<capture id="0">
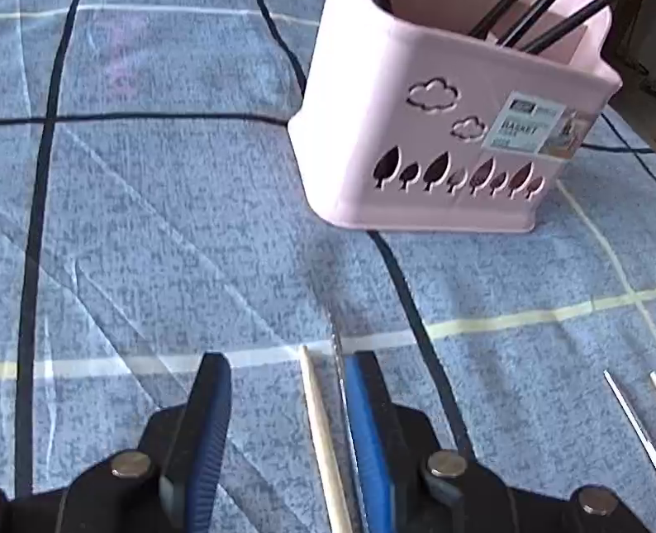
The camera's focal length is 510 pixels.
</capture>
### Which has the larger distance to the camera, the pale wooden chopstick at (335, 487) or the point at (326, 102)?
the point at (326, 102)

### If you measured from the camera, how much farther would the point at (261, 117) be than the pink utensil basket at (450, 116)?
approx. 7.6 cm

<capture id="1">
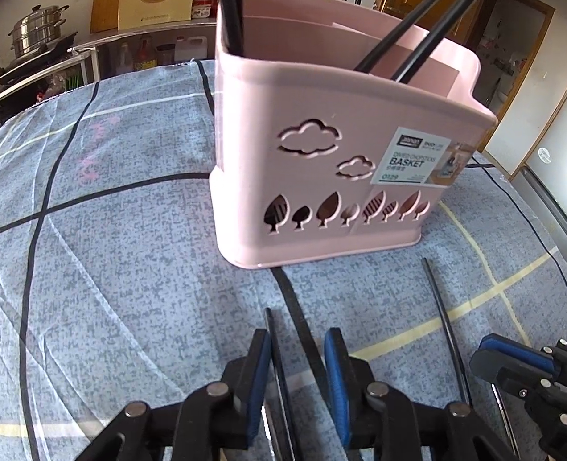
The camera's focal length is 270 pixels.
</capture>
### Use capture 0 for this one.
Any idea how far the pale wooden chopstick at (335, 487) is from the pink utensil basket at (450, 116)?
approx. 16.2 cm

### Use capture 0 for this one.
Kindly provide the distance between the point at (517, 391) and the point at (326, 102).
approx. 16.7 cm

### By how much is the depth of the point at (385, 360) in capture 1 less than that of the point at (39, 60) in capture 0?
15.0 cm

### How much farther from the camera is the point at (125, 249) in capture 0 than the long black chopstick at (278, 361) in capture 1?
8.7 cm

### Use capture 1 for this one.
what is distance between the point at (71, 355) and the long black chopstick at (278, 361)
approx. 11.0 cm

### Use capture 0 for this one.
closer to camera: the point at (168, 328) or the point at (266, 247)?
the point at (168, 328)

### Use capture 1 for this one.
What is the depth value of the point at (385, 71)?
approx. 12.4 cm

